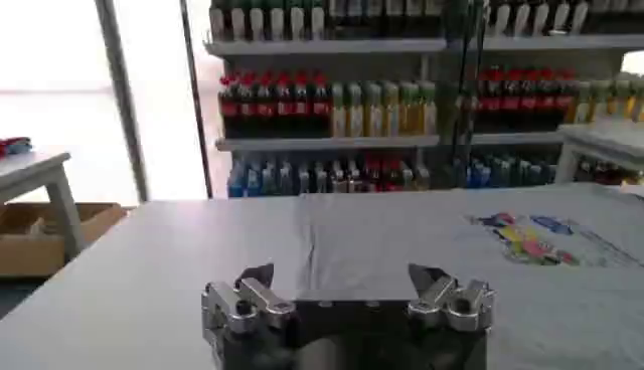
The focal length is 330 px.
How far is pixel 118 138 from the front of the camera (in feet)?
6.437

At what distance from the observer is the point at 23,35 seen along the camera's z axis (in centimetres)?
177.6

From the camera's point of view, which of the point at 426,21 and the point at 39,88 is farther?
the point at 39,88

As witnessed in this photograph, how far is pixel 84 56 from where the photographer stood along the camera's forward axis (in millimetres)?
1817

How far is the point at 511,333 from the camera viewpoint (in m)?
0.293

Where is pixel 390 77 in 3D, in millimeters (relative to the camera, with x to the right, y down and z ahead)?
(331, -542, 1613)

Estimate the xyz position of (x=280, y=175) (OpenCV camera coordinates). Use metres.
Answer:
(-0.182, -0.058, 1.418)

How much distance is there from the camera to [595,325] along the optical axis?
0.301m

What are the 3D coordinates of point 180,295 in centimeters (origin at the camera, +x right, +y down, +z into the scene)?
(-15.1, 11.2, 35.0)

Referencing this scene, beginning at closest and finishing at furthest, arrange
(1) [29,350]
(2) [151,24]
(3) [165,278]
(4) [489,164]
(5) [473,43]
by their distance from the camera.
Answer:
1. (1) [29,350]
2. (3) [165,278]
3. (5) [473,43]
4. (4) [489,164]
5. (2) [151,24]

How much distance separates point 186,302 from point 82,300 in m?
0.113

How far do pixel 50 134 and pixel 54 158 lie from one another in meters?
1.386

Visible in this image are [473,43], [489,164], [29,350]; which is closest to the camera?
[29,350]

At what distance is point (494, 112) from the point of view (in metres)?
1.338

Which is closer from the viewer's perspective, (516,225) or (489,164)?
(516,225)

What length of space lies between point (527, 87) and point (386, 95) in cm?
56.4

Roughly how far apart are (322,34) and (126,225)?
3.339 ft

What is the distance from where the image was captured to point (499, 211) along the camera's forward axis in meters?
0.527

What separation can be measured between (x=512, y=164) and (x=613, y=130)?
14.93 inches

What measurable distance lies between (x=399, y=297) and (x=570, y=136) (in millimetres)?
1142

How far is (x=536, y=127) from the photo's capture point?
136.0cm

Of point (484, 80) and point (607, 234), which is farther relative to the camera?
point (484, 80)

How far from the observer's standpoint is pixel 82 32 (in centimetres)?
177.8
